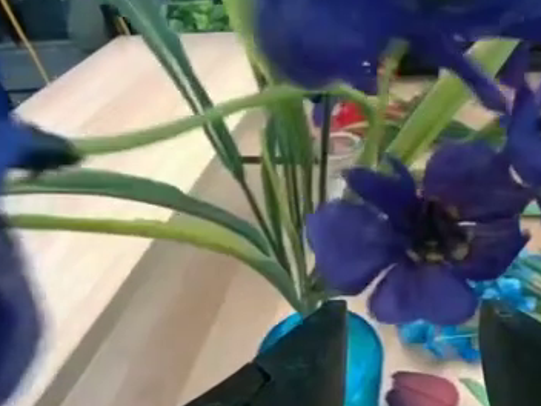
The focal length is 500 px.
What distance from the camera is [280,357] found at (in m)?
0.07

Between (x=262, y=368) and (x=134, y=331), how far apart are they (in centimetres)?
36.9

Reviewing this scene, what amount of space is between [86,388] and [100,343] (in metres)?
0.19

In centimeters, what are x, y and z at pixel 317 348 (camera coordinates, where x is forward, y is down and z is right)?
(7.8, 2.3, 0.7)

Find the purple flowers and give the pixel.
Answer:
(444, 232)

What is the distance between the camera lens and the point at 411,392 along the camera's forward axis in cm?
28.3

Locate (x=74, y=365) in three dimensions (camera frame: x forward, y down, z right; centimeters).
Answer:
(20.9, 6.5, -7.7)

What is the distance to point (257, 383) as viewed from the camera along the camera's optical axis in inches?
2.64

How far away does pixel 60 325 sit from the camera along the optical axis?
228 mm

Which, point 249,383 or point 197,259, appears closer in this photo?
point 249,383

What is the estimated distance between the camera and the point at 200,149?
1.076 feet

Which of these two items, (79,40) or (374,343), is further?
(79,40)

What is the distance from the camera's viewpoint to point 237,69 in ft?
1.38

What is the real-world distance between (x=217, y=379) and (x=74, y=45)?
367.5 cm

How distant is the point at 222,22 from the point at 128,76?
0.18 metres

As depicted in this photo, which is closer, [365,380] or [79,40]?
[365,380]

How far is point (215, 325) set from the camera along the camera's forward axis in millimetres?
402

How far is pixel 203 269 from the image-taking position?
1.504 ft
